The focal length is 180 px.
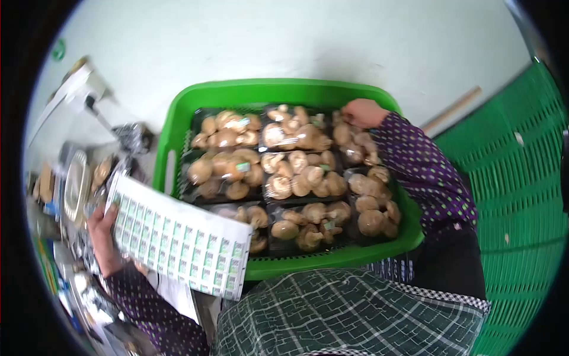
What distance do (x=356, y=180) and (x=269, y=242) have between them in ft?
0.80

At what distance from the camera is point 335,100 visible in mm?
474

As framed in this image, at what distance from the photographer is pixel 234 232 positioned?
252 millimetres

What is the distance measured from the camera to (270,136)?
419 millimetres

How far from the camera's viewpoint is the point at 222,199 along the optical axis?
14.68 inches

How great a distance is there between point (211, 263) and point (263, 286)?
95mm

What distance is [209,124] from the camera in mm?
423

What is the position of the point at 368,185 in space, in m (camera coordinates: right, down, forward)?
(0.161, 0.031, 0.405)

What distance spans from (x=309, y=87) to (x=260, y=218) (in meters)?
0.35

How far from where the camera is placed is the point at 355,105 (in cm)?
39.1

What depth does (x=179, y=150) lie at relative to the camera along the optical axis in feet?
1.21

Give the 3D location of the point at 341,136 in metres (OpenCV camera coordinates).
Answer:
(0.109, -0.096, 0.466)

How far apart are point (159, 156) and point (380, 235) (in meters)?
0.52

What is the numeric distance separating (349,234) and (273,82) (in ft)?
1.37

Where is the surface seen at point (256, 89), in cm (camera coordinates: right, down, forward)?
(-11.4, -22.2, 44.0)

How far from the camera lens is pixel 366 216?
391mm

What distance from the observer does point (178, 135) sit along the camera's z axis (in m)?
0.35

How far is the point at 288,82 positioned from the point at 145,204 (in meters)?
0.40
